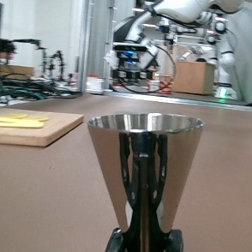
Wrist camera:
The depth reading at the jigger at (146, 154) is 4.5 inches.
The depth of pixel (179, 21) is 45.9 inches.
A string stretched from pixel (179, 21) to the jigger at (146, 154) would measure 44.6 inches.
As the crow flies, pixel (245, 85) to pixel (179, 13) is 78.6 inches.
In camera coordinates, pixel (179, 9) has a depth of 44.4 inches.
